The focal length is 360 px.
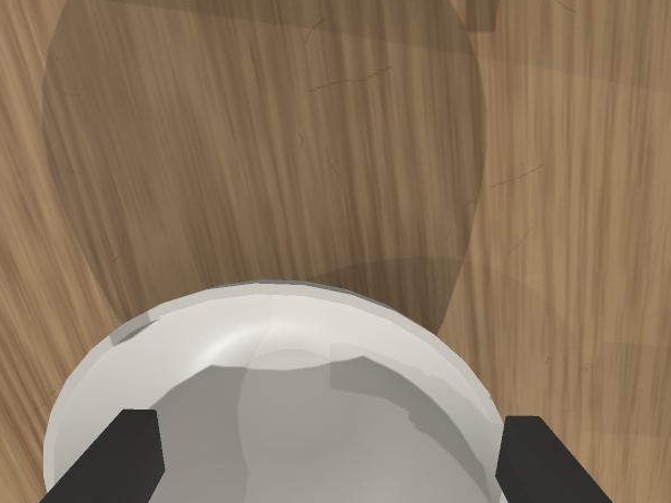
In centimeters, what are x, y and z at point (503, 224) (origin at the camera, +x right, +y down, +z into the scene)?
(6.2, -1.0, 13.4)

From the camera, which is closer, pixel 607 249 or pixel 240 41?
pixel 240 41

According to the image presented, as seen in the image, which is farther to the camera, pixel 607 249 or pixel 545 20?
pixel 607 249

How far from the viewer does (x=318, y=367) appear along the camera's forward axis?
0.145m

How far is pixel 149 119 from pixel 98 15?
0.033 meters

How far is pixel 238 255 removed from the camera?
0.136m

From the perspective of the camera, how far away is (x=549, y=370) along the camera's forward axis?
0.151 meters

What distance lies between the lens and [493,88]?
0.397ft

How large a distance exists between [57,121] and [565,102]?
0.174 metres

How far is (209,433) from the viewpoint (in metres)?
0.152

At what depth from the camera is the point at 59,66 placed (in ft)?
0.385

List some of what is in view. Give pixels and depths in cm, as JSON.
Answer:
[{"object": "bowl", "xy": [290, 410], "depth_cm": 15.0}]

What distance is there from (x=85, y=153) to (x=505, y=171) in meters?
0.149

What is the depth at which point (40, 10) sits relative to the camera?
113mm

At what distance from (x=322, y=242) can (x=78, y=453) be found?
0.349 feet

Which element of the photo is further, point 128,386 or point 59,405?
point 128,386

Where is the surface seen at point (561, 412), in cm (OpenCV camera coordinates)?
(9.9, 7.0, 15.7)

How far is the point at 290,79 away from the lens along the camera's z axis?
11.9 cm
